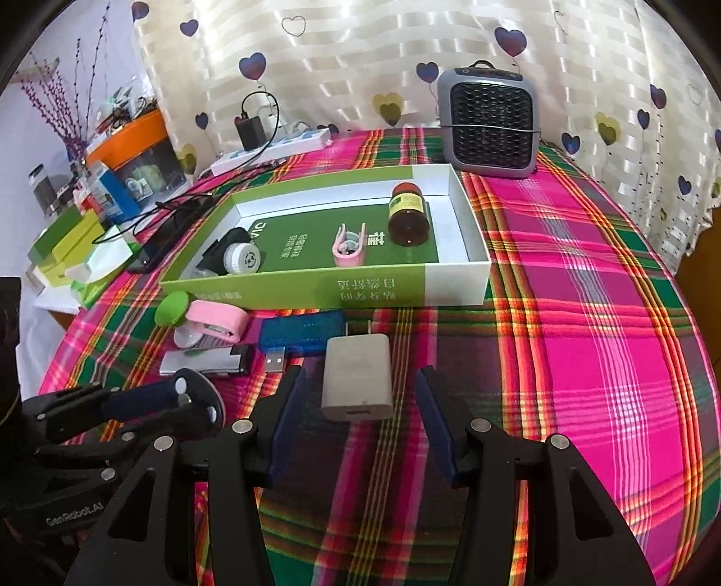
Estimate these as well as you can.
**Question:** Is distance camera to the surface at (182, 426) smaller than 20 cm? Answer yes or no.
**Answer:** Yes

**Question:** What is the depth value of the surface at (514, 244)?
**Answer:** Approximately 19.2 cm

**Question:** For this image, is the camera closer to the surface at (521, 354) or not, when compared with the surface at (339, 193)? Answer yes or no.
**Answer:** Yes

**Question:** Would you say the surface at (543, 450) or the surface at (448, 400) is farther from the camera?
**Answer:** The surface at (448, 400)

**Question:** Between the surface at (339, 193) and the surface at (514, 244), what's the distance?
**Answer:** Approximately 17.2 cm

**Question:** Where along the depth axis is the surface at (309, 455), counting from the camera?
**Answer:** Approximately 12.0 cm

